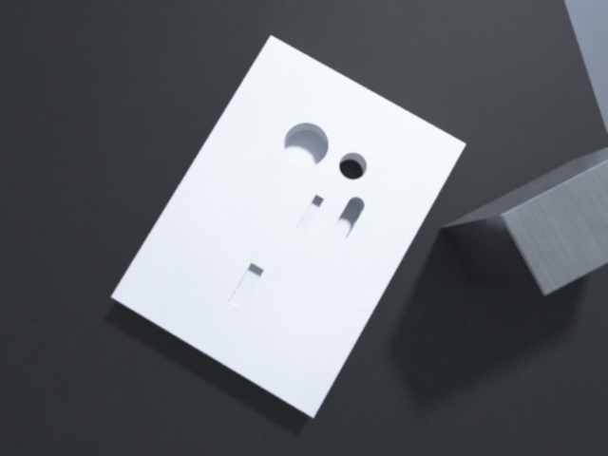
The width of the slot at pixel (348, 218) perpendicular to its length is 0.4 inches.
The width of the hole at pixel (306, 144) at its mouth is 1.2 inches.
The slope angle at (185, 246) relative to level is 0°.
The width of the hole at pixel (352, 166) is 0.7 inches.
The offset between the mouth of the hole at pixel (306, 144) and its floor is 0.6 inches.
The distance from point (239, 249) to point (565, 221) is 7.2 inches.
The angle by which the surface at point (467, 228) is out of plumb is 0°.
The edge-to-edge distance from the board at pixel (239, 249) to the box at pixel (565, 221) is 0.7 inches.
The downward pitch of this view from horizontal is 86°.
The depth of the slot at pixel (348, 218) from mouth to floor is 0.6 inches.
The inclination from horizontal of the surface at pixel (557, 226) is 0°.
